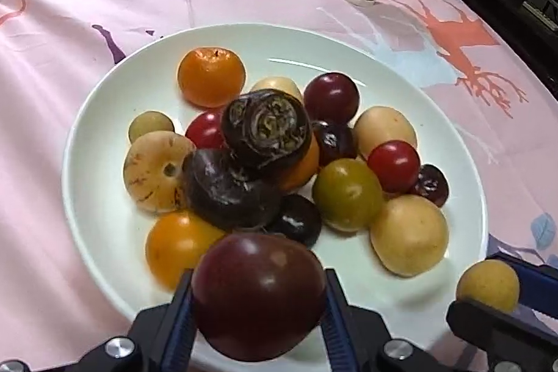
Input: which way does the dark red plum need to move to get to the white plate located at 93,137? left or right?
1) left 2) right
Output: 1
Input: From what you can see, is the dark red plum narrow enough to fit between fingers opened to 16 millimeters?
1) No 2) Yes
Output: 1
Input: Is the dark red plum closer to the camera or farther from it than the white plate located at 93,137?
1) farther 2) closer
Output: 2
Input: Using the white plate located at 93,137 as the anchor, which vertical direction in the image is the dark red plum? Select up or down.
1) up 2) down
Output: 2
